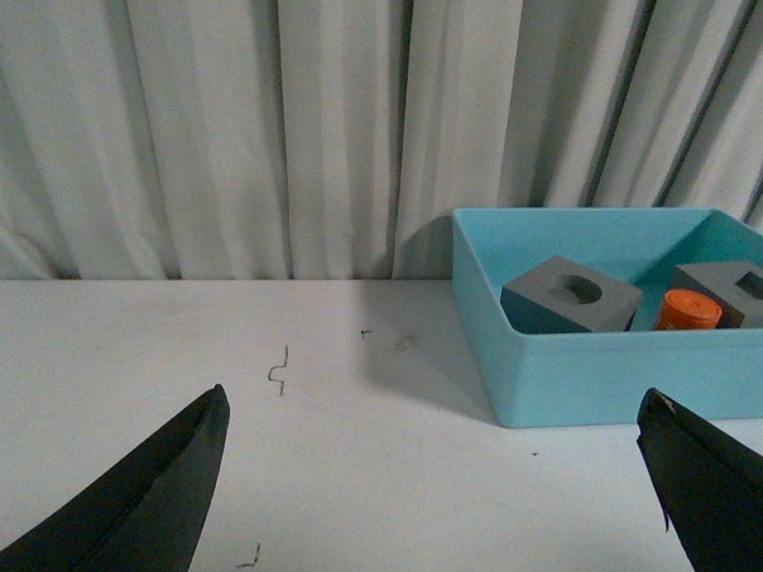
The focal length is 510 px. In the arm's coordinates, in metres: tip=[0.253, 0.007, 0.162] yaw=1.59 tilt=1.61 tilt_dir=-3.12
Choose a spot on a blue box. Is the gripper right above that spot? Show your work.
Blue box: pixel (606, 369)
Spot straight below the gripper: below the picture
Gap right in the picture ≈ 0.172 m
Gap up in the picture ≈ 0.228 m
Picture right, in the arm's axes = (cos(yaw), sin(yaw)) = (cos(1.59), sin(1.59)) = (-0.019, 1.000)
Picture up, in the arm's axes = (-sin(yaw), cos(yaw)) = (-1.000, -0.019)
Move = gap right · picture right + gap up · picture up = 0.172 · (-0.019, 1.000) + 0.228 · (-1.000, -0.019) = (-0.231, 0.168) m
New position = tip + move = (0.253, 0.007) + (-0.231, 0.168) = (0.022, 0.175) m
Distance to move = √((-0.231)² + 0.168²) = 0.286 m
Lined up (within 0.02 m)? 0.286 ≥ 0.02, so no
